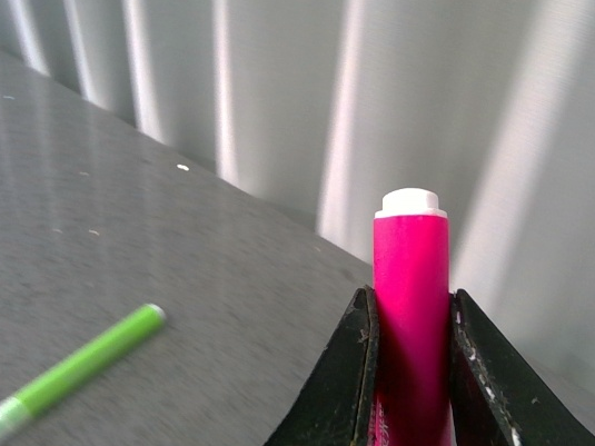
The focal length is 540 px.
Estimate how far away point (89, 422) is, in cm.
29.7
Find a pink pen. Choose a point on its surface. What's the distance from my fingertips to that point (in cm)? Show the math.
Where the fingertips would meet: pixel (399, 309), depth ≈ 10.0 cm
Pink pen: pixel (409, 433), depth ≈ 8.6 cm
Forward = object depth - fingertip depth = 8.6 - 10.0 = -1.4 cm
Right of the fingertips ≈ 0.1 cm
Down from the fingertips ≈ 1.8 cm
Straight-line distance = √(forward² + right² + down²) = √((-1.4)² + 0.1² + 1.8²) = 2.3 cm
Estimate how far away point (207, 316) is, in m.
0.388
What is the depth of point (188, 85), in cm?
49.3
